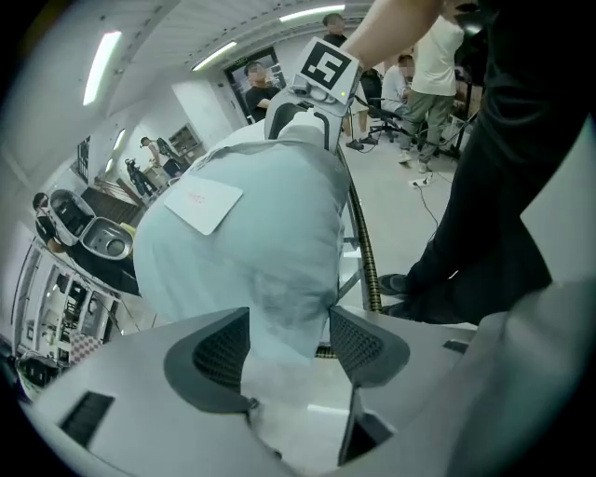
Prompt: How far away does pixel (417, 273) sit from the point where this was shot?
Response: 48.7 centimetres

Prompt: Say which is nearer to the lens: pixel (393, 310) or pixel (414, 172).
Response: pixel (393, 310)

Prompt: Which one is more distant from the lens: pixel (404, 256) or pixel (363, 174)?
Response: pixel (363, 174)

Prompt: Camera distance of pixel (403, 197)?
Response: 104.6 centimetres

